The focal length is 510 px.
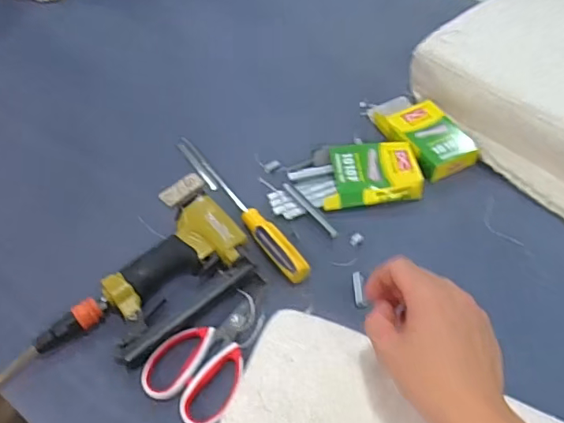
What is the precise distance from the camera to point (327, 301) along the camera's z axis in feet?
1.982

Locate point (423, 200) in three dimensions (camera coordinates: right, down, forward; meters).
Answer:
(0.188, -0.014, 0.702)

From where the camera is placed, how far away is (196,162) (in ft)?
2.417

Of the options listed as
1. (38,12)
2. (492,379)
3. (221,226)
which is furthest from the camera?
(38,12)

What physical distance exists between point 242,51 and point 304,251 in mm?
413

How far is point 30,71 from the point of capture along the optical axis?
85.3cm

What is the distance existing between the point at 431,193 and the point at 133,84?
0.490m

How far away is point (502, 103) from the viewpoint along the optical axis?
0.731 metres

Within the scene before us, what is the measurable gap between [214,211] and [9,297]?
0.929ft

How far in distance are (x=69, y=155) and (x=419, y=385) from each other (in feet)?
1.927

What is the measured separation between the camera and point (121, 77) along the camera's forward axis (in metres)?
0.834

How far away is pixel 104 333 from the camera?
572 millimetres

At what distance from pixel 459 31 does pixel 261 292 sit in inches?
20.36

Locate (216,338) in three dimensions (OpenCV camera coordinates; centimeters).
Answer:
(-7.2, 14.1, 56.5)

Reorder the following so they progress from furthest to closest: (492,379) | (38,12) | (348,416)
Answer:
(38,12) → (348,416) → (492,379)

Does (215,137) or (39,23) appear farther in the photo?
(39,23)

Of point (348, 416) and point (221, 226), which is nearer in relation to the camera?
point (348, 416)

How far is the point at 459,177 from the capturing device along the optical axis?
72.7 centimetres

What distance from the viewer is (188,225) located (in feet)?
2.055

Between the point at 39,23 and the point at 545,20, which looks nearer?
the point at 545,20

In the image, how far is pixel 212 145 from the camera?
29.97 inches

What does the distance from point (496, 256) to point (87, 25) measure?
31.59 inches

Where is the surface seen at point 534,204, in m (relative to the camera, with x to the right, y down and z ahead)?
(0.331, -0.009, 0.703)
